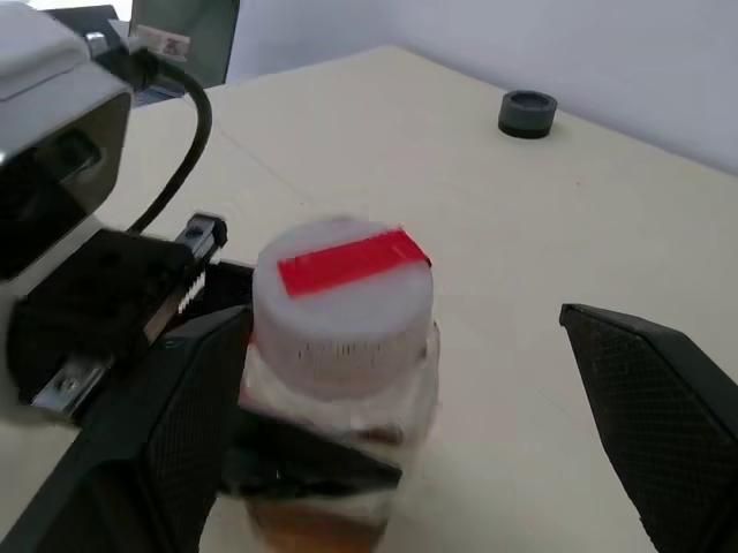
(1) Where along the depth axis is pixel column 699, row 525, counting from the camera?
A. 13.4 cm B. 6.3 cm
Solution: B
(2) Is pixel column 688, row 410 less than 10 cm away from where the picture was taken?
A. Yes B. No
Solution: A
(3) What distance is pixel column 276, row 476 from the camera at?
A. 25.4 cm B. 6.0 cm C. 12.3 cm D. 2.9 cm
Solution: C
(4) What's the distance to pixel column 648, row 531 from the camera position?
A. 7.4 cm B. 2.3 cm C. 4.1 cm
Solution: A
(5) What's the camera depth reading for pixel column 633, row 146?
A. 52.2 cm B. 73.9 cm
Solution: A
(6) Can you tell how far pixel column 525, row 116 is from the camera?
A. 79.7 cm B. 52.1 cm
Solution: B
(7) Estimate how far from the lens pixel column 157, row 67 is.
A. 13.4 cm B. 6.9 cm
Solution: A
